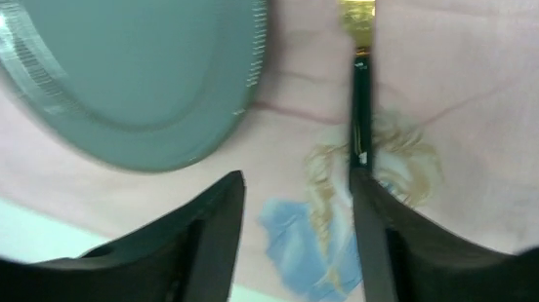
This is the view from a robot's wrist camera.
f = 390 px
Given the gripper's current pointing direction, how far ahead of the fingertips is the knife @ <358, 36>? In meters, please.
0.07 m
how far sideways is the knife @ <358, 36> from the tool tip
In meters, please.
Right by 0.03 m
